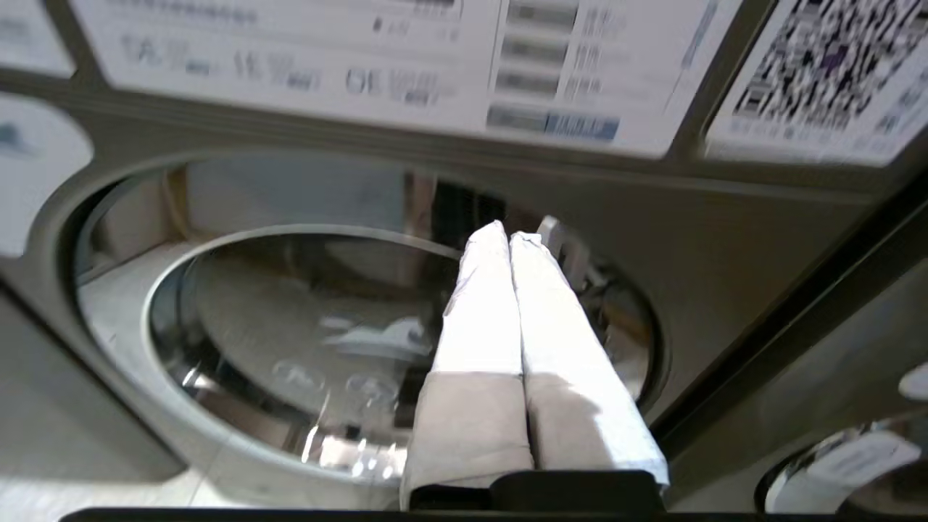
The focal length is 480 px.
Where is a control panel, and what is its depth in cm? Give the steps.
Location: (363, 65)
Edges: (106, 79), (699, 79)
Size in the image = 699 − 106 = 593 px
True size ≈ 30.0 cm
Depth = focal length × true size ÷ size in the image = 480 × 30.0 ÷ 593 = 24.3 cm
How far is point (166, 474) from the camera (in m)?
0.879
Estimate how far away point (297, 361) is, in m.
0.488
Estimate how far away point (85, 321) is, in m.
0.442
